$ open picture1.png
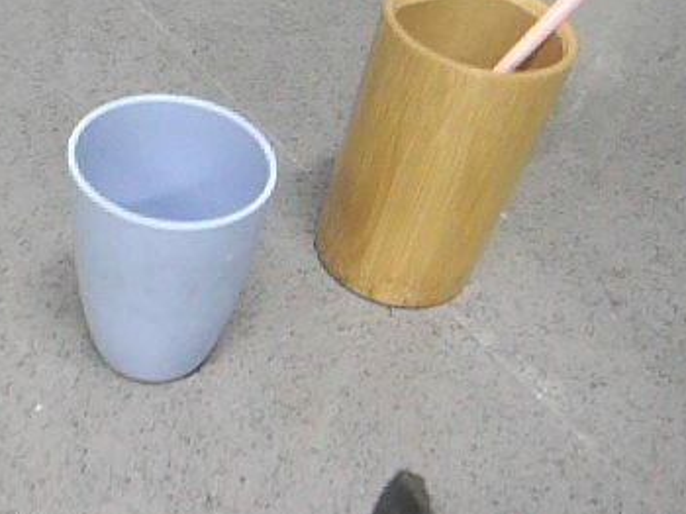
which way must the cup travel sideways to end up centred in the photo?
right
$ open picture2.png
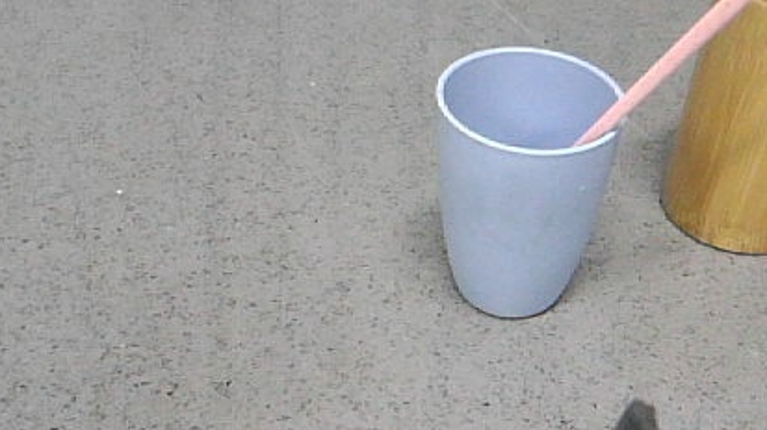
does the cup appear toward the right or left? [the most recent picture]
right
